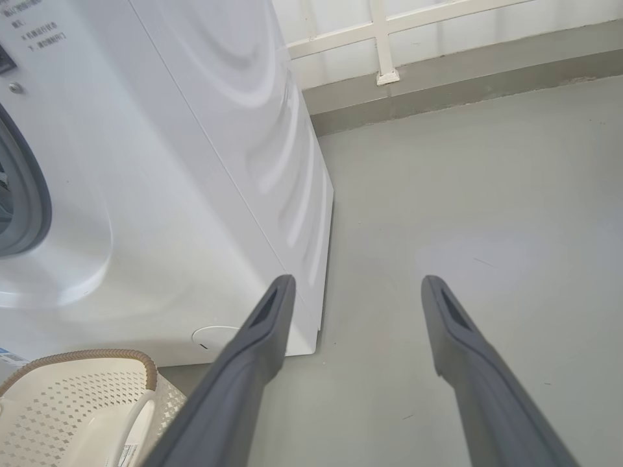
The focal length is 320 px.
Which is nearer to the camera, would you say: the grey gasket at (30,194) or the basket at (82,403)? Answer: the grey gasket
What depth would a depth sensor at the camera report for pixel (339,132)? Roughly is fine. Answer: 887 mm
Quick one: depth of the washing machine at (192,162)? Roughly is fine. Answer: 258 mm
Work out how far pixel (282,206) is from the camera's viewpoint. Roughly is fine. Answer: 413 mm
Compare the depth of pixel (311,276) and the low wall ledge at (517,71); which is closer to the camera? Answer: pixel (311,276)
How much distance separates the camera from pixel (276,207)? Roughly is fine. Answer: 392 mm
For this image, determine the depth of pixel (427,148). Roughly is fine. Answer: 756 mm
